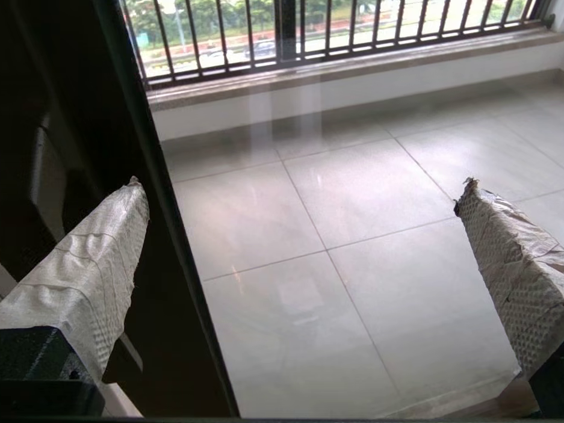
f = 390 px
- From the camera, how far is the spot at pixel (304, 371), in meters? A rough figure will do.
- About 1.2 m
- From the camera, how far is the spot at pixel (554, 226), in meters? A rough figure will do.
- About 1.5 m
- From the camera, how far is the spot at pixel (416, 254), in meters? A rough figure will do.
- About 1.4 m
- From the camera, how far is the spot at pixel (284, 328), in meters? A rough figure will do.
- About 1.3 m
